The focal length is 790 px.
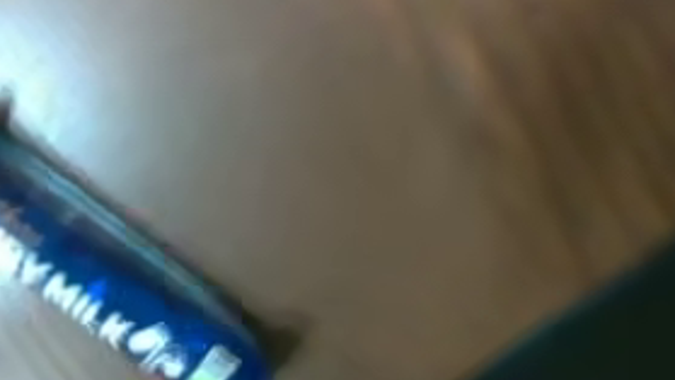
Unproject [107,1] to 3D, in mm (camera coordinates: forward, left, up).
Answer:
(256, 77, 63)

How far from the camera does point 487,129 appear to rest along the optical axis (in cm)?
26.9

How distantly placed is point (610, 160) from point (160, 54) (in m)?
0.154

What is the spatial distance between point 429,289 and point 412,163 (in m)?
0.045

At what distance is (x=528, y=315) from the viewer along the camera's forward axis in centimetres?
28.3

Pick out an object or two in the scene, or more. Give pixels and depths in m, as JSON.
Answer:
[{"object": "bar", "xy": [76, 269], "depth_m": 0.248}]

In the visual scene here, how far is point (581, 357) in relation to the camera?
0.253 metres

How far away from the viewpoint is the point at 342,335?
282 millimetres

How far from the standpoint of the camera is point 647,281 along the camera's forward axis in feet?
0.884

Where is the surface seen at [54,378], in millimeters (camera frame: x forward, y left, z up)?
(282, 106, -71)

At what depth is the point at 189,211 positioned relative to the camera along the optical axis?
271 millimetres

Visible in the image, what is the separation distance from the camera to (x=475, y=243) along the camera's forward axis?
0.277 m

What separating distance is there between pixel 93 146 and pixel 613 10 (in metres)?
0.177

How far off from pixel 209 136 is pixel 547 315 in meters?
0.133

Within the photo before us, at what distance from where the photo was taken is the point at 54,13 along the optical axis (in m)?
0.256
